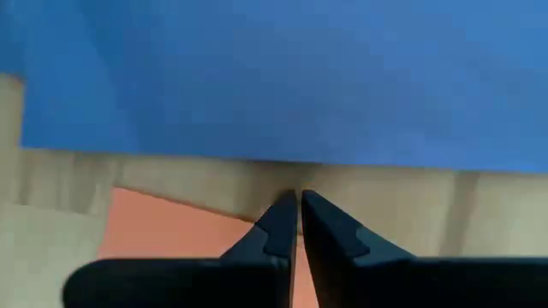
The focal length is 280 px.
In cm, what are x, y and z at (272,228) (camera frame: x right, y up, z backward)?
(-0.1, -1.8, -7.1)

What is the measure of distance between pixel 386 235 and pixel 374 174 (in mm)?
26

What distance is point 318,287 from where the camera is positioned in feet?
0.263

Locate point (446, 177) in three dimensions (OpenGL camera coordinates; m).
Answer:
(0.070, -0.009, -0.113)

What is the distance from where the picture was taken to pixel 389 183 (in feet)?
0.367

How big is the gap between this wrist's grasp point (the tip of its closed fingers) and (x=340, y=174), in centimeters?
2.0

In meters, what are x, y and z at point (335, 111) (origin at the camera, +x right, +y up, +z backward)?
(0.023, 0.017, -0.108)

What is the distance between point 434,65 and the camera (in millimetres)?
108

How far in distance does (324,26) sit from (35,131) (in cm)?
11.5

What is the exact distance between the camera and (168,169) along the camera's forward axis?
107 mm

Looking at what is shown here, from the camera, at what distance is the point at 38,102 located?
0.330ft

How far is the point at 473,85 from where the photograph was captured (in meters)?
0.109

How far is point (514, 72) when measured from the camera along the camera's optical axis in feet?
0.360

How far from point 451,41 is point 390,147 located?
0.157 feet

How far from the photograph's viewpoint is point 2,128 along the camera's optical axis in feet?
0.336

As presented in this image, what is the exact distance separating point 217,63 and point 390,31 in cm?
6.8

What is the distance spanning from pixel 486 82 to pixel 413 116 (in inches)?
1.30

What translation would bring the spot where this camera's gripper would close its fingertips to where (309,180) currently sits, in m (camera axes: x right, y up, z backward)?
(0.003, 0.009, -0.001)

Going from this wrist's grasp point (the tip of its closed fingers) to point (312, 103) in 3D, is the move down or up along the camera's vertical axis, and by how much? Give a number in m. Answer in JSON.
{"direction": "up", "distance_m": 0.040}

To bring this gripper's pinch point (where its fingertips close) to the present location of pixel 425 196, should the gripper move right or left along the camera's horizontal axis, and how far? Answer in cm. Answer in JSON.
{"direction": "right", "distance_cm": 5.1}

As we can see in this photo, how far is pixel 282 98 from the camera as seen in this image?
0.106 metres

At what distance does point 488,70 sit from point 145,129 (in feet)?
0.447
